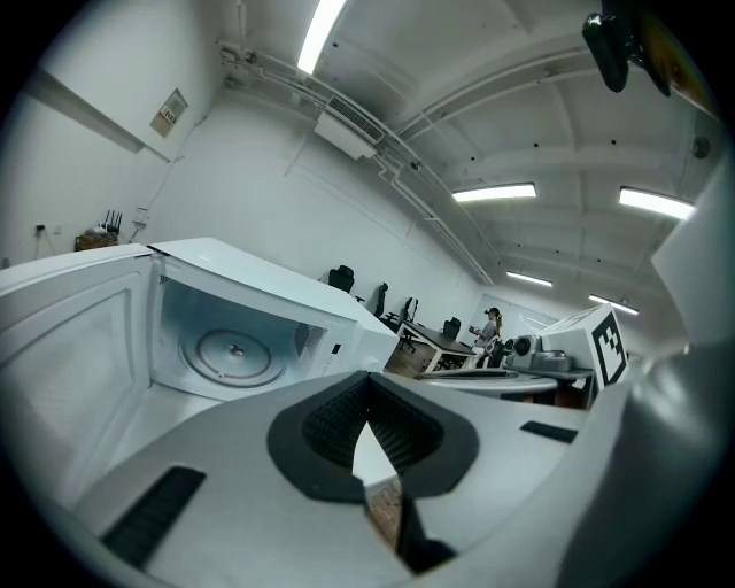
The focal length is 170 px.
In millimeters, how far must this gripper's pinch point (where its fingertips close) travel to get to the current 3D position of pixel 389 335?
216

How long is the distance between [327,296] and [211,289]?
0.228 m

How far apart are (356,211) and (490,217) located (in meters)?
3.089

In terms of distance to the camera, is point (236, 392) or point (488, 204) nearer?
point (236, 392)

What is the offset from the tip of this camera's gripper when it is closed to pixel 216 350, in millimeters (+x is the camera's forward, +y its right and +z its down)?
(192, -343, 78)

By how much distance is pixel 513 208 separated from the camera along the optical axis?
2671 mm

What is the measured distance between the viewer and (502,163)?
6.850 feet

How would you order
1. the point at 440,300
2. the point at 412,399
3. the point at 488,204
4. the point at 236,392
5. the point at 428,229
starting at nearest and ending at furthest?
the point at 412,399 → the point at 236,392 → the point at 488,204 → the point at 428,229 → the point at 440,300

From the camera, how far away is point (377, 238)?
339.6 cm

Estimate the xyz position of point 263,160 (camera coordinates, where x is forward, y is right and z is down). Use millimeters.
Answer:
(2111, -1649, -2090)

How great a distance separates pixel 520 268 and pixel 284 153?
6551mm

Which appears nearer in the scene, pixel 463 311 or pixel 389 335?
pixel 389 335

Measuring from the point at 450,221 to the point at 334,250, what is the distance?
2.735 m

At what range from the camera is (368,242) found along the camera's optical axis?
131.14 inches

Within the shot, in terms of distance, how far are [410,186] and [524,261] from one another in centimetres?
402.2

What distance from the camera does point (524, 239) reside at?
129.62 inches

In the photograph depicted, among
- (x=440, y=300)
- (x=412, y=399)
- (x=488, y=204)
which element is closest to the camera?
(x=412, y=399)

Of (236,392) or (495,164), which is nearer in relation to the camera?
(236,392)

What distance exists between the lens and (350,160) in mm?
2753

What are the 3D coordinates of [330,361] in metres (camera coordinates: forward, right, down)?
(0.312, -0.071, 0.132)

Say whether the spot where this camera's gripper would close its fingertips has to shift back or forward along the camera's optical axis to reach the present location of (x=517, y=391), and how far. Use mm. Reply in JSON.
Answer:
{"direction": "back", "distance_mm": 30}

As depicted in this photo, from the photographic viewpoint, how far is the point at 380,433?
0.088m

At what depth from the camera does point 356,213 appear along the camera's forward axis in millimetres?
3082

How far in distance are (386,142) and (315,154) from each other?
4.097 feet

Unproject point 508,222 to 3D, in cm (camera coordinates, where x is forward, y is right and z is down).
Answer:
(313.6, 317.2, -157.6)

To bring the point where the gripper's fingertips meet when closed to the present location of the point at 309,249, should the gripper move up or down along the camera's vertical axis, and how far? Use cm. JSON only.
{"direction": "up", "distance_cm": 77.9}

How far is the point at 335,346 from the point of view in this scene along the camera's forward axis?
1.008 ft
